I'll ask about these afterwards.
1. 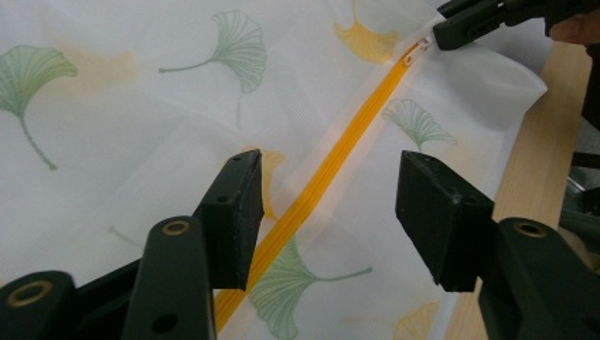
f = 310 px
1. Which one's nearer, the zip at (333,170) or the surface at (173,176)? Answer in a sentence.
For the zip at (333,170) versus the surface at (173,176), closer to the camera is the surface at (173,176).
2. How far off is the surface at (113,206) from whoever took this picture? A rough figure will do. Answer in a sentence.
The camera sees the surface at (113,206) at a depth of 14 centimeters.
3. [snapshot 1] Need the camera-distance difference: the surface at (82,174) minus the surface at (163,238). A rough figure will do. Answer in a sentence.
How much farther the surface at (82,174) is than the surface at (163,238) from the camera: 7 centimeters.
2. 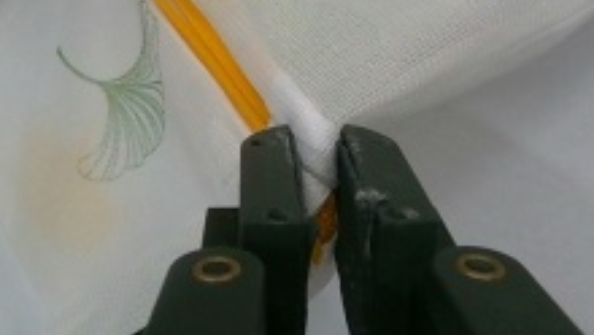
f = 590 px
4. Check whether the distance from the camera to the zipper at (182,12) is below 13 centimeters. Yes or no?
No.
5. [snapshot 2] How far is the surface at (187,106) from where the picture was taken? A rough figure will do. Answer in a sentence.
The camera is separated from the surface at (187,106) by 17 centimeters.
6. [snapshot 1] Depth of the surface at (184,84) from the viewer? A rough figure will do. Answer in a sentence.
The estimated depth of the surface at (184,84) from the camera is 17 centimeters.
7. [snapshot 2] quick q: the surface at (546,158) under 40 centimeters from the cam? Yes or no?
Yes.
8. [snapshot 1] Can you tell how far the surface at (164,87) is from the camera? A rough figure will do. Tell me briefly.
The scene depth at the surface at (164,87) is 17 centimeters.
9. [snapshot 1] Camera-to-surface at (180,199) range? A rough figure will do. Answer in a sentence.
Seen from the camera, the surface at (180,199) lies at a depth of 15 centimeters.
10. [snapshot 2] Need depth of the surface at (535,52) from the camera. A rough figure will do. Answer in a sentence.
From the lens, the surface at (535,52) is about 16 centimeters away.
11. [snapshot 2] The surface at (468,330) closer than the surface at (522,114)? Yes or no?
Yes.
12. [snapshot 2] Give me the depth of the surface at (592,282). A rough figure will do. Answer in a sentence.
The z-distance from the camera to the surface at (592,282) is 14 centimeters.
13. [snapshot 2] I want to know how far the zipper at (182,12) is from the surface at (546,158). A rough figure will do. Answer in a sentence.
The Euclidean distance from the zipper at (182,12) to the surface at (546,158) measures 11 centimeters.
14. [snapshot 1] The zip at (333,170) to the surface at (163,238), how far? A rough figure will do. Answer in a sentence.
Taking depth into account, the zip at (333,170) and the surface at (163,238) are 12 centimeters apart.
